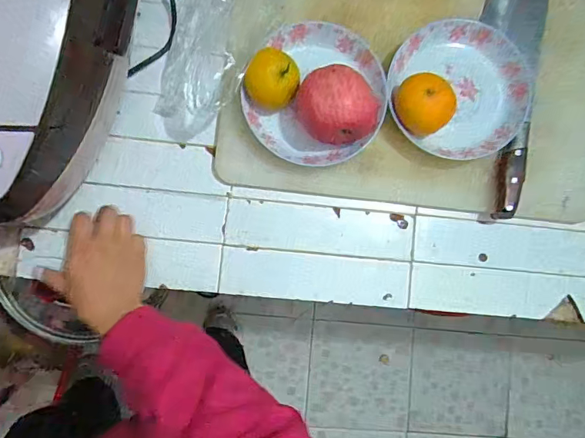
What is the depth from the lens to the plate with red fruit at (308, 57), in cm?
52.1
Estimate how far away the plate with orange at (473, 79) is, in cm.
54.6
